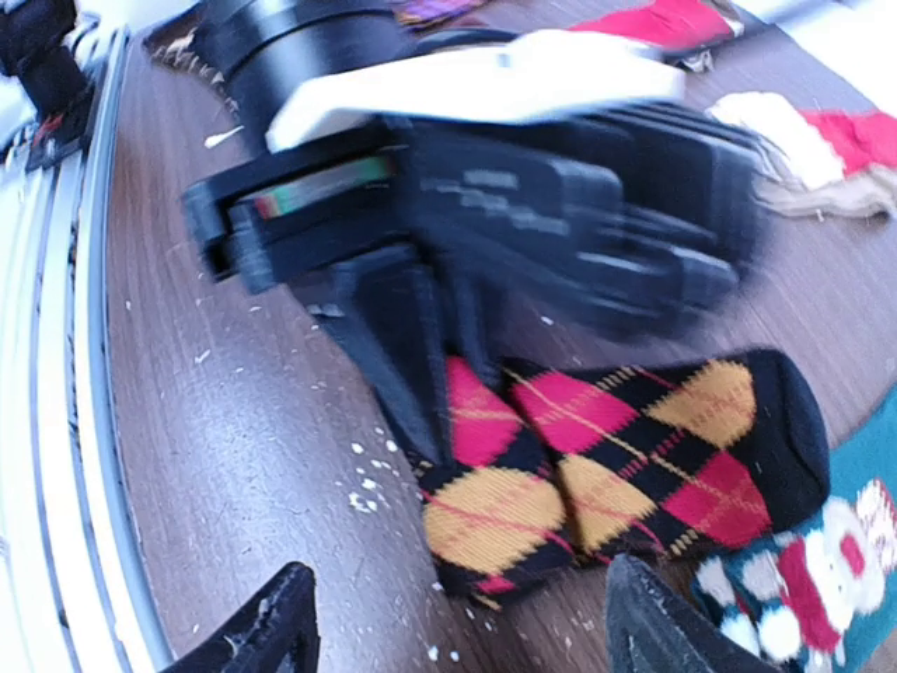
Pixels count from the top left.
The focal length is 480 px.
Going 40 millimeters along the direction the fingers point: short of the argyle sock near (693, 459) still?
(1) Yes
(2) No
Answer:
1
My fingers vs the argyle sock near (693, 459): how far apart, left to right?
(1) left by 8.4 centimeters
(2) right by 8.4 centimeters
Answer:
2
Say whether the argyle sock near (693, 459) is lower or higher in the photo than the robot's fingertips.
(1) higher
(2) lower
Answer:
1
